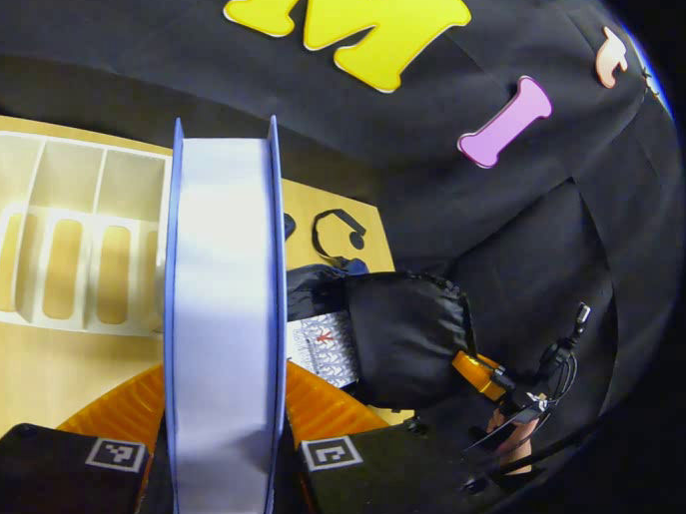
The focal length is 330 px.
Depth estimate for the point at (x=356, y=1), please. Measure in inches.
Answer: The point at (x=356, y=1) appears at a camera distance of 14 inches.
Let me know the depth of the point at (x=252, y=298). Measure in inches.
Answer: In this image, the depth of the point at (x=252, y=298) is roughly 4 inches.
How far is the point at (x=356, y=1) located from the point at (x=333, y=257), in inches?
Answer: The Euclidean distance from the point at (x=356, y=1) to the point at (x=333, y=257) measures 23 inches.
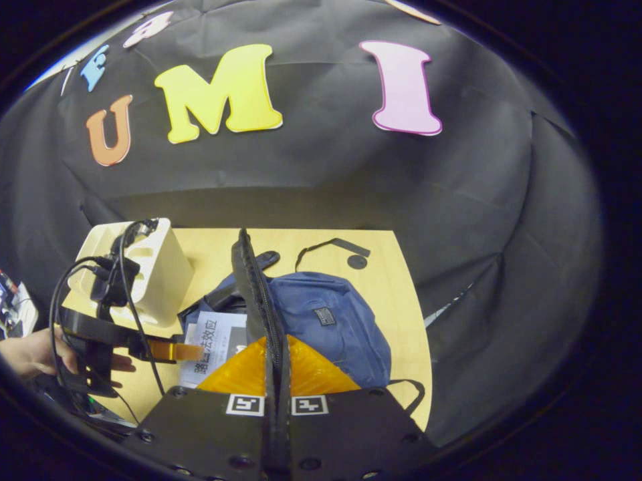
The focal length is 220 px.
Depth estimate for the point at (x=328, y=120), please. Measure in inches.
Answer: The point at (x=328, y=120) appears at a camera distance of 17 inches.
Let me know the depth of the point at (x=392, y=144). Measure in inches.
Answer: In this image, the depth of the point at (x=392, y=144) is roughly 18 inches.
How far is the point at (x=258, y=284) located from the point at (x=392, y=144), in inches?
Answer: The Euclidean distance from the point at (x=258, y=284) to the point at (x=392, y=144) measures 19 inches.
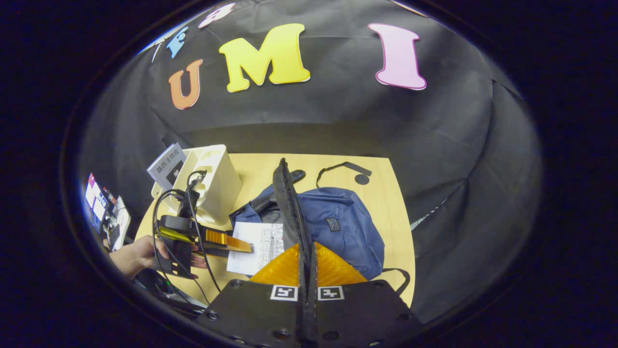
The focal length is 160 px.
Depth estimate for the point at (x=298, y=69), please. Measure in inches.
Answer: The point at (x=298, y=69) appears at a camera distance of 16 inches.
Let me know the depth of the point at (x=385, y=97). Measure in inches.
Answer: In this image, the depth of the point at (x=385, y=97) is roughly 16 inches.
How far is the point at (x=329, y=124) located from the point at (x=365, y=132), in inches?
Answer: The Euclidean distance from the point at (x=329, y=124) to the point at (x=365, y=132) measures 6 inches.
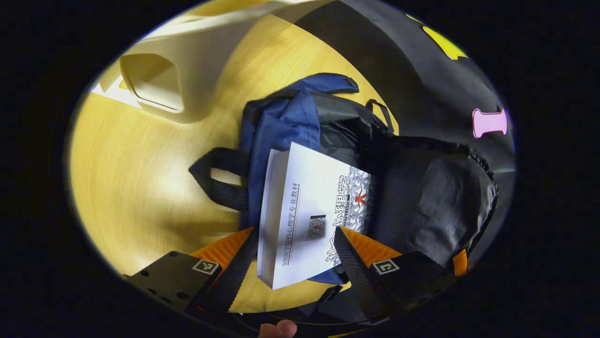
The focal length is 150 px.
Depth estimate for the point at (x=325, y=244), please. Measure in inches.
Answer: The point at (x=325, y=244) appears at a camera distance of 6 inches.
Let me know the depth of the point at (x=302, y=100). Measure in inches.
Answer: In this image, the depth of the point at (x=302, y=100) is roughly 6 inches.
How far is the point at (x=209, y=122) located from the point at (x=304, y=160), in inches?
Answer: The Euclidean distance from the point at (x=209, y=122) to the point at (x=304, y=160) measures 4 inches.
